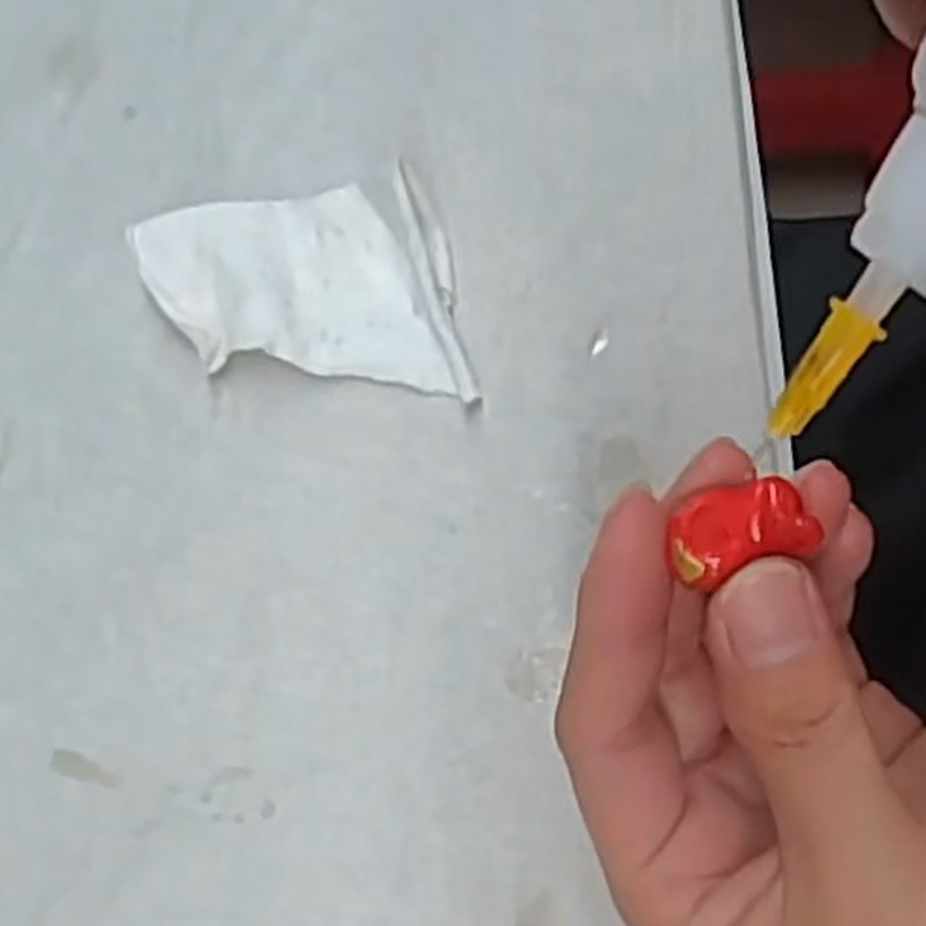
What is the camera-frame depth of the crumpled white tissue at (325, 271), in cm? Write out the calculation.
Edges: (137, 275), (453, 275)
Actual size across the line of sight ≈ 6.9 cm
Apparent size = 453 − 137 = 316 px
Focal length ≈ 1150 px
Distance from the camera = focal length × actual size ÷ apparent size = 1150 × 6.9 ÷ 316 = 25.1 cm
